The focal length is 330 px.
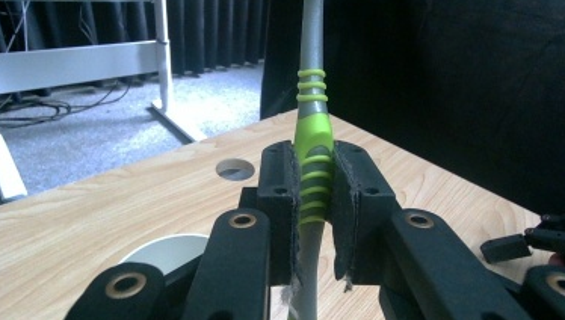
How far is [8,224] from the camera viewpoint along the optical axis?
30.0cm

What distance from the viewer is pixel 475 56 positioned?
1.003 m

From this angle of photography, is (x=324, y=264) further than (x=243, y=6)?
No

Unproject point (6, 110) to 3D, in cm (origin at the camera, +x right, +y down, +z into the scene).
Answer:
(-131.1, -23.4, 152.8)

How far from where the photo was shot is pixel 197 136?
1.517m

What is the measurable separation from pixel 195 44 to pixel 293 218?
2271mm

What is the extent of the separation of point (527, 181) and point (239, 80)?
1.763 m

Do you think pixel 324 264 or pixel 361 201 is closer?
pixel 361 201

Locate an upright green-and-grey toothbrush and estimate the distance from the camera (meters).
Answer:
(311, 139), 0.098 meters

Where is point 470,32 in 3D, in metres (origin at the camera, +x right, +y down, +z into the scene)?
(0.570, -0.387, 0.989)

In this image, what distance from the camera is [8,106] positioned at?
1563mm

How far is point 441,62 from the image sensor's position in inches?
41.89

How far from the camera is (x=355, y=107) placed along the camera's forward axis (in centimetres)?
131.1

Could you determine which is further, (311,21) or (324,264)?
(324,264)

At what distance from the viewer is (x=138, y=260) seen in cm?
18.1

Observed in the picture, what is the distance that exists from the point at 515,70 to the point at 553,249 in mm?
853

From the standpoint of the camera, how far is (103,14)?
1.633m

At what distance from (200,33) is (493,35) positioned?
169.2cm
